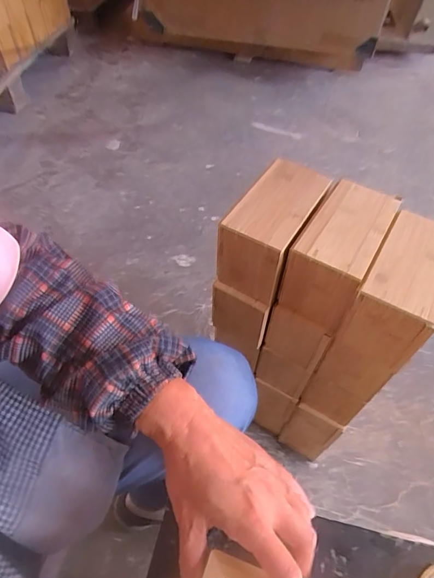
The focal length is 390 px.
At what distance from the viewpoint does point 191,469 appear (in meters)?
0.297

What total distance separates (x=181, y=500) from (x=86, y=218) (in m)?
1.029

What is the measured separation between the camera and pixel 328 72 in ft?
5.387

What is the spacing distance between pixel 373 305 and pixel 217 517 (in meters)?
0.241

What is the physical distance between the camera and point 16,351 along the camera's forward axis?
321mm

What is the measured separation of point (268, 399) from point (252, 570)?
41.0 centimetres

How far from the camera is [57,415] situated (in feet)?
1.200

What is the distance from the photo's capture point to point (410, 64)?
1771 mm

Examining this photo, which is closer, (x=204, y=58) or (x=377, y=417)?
(x=377, y=417)

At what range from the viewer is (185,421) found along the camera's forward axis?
0.307m

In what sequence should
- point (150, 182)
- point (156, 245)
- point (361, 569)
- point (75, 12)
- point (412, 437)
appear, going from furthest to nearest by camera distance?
point (75, 12), point (150, 182), point (156, 245), point (412, 437), point (361, 569)

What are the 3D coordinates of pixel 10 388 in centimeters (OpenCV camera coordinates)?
(-20.1, 9.7, 38.4)

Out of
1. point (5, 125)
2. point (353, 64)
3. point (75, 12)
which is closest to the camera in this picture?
point (5, 125)

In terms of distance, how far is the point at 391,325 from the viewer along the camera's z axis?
40.2 centimetres

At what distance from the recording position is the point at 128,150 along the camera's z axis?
1355mm

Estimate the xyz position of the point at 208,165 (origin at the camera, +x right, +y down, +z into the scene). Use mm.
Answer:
(-28, -403, 1291)

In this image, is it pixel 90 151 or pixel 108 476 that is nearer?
pixel 108 476

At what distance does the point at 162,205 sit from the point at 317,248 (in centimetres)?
83.9

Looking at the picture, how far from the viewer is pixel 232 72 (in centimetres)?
159.1

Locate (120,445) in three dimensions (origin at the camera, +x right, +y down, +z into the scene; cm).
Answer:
(-8.8, 14.2, 35.9)

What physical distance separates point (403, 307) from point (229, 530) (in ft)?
0.824

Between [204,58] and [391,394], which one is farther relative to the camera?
[204,58]

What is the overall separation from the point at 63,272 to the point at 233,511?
0.759ft
